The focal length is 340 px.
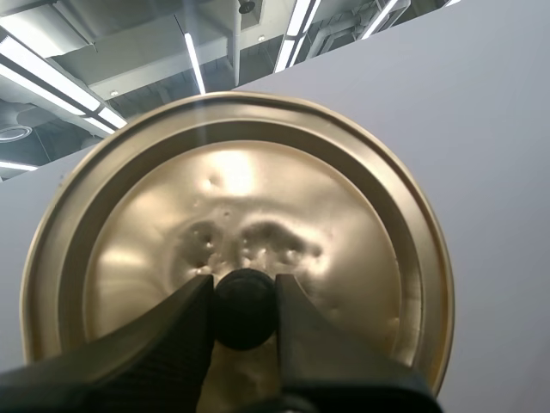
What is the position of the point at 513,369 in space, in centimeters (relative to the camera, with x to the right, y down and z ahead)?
(13.7, 9.7, 19.5)

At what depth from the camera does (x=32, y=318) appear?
0.128 meters

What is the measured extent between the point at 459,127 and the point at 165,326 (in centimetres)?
22.1

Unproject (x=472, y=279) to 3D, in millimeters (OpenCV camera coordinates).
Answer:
(119, 46, 207)

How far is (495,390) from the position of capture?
0.629 feet

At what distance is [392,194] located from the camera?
13.9 centimetres

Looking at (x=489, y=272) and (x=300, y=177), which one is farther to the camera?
(x=489, y=272)

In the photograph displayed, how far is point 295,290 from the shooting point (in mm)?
109

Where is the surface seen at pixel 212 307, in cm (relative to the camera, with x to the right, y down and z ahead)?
(-2.4, 3.6, 11.7)

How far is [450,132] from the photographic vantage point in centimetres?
22.3

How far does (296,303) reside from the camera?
9.7cm

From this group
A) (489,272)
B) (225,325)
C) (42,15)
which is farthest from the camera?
(42,15)

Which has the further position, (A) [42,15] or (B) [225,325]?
(A) [42,15]

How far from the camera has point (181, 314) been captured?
90 millimetres

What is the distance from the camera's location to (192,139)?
142mm

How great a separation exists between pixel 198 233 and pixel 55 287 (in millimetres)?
58

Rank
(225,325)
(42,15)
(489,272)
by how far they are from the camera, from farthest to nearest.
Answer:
(42,15) → (489,272) → (225,325)

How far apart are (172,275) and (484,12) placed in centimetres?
27.7

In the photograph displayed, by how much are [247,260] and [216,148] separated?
50 mm

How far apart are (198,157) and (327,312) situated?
0.086 meters

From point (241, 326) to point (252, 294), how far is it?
12 millimetres

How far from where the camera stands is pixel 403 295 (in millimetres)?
142

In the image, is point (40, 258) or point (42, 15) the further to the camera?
point (42, 15)
